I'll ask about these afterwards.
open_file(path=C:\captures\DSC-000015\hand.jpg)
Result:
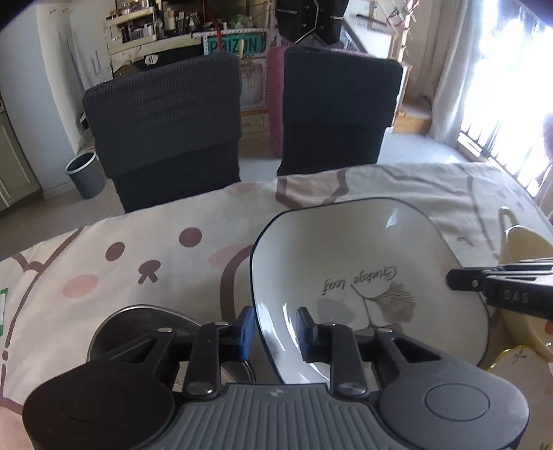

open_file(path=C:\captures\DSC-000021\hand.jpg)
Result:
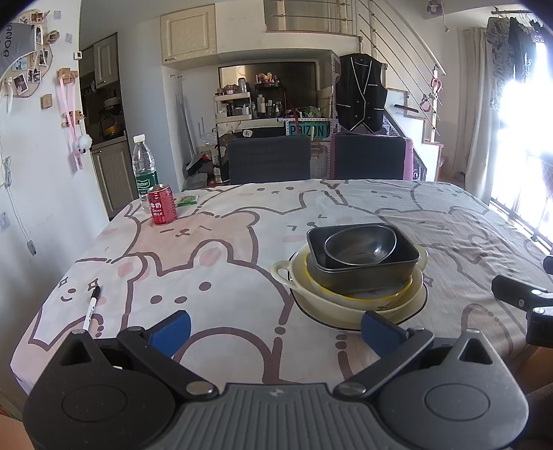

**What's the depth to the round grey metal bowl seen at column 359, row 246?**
354 mm

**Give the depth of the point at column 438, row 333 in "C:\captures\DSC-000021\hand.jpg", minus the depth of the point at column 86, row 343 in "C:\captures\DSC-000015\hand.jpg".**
113 mm

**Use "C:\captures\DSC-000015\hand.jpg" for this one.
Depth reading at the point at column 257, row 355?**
192 mm

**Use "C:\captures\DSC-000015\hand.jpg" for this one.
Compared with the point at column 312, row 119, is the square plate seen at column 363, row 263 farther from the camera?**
no

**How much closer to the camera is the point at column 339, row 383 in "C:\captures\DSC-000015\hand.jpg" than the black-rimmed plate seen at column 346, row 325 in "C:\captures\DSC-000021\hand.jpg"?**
225 mm

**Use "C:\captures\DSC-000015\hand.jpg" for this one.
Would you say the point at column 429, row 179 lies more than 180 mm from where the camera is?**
yes

